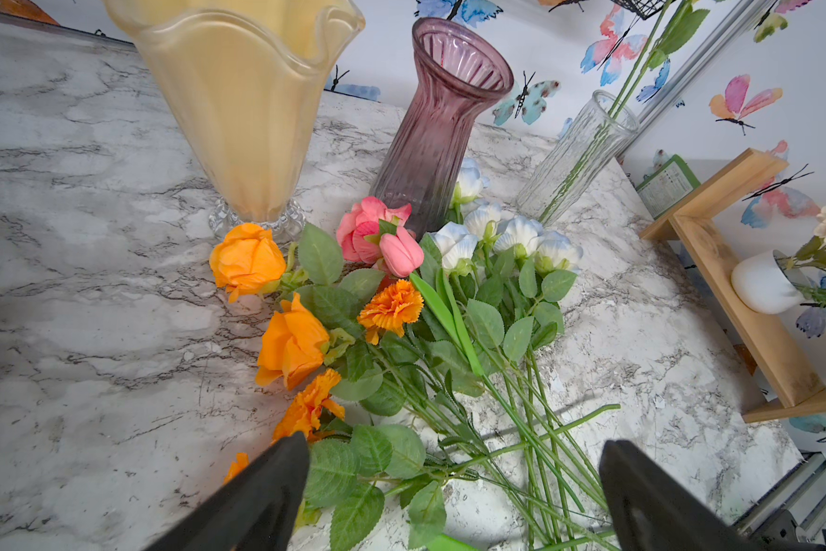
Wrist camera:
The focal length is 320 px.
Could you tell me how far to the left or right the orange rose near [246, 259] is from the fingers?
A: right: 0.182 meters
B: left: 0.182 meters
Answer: B
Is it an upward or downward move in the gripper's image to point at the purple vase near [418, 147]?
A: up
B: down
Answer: A
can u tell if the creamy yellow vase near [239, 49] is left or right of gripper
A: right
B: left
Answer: B
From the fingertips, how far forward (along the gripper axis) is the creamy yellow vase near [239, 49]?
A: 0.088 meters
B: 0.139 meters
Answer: B
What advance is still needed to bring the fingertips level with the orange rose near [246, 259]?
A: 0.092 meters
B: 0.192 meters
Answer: B
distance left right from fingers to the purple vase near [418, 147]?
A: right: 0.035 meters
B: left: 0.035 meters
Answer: B
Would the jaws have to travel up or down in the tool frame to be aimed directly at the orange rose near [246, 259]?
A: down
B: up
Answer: A
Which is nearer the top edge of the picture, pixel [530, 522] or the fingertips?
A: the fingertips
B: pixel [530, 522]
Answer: A
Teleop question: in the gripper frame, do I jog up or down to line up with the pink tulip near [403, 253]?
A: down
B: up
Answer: A
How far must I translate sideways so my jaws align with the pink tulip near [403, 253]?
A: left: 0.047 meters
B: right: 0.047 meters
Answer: A
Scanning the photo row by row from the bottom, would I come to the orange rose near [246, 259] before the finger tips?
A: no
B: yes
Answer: A
